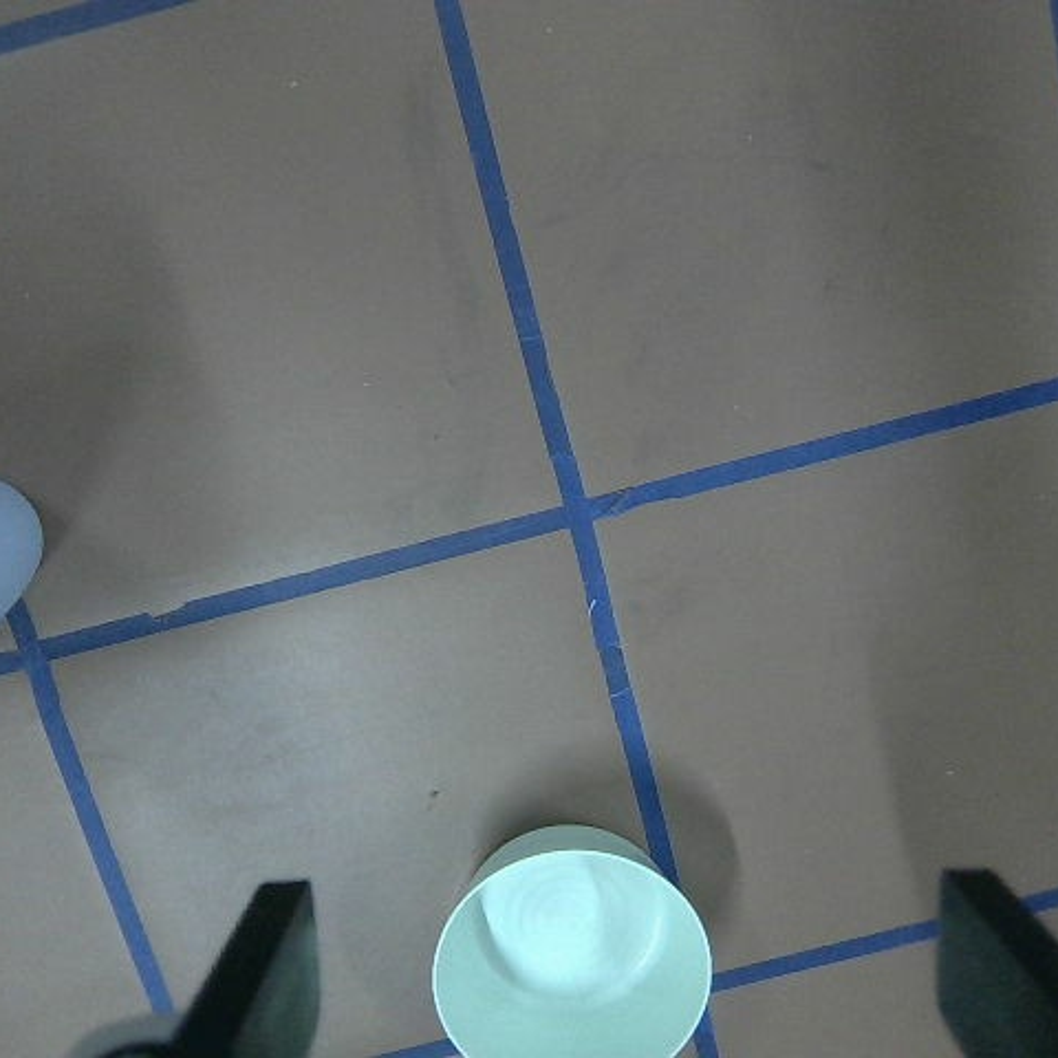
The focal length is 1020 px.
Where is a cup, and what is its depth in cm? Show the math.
Position in the image: (571, 948)
Opposite edges: (441, 941), (706, 941)
Size in pixels = 706 − 441 = 265 px
Real size ≈ 11.4 cm
Distance from the camera = focal length × real size ÷ size in pixels = 1020 × 11.4 ÷ 265 = 43.9 cm
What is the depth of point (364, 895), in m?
0.472
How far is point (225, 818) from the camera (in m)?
0.461
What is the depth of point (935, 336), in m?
0.427
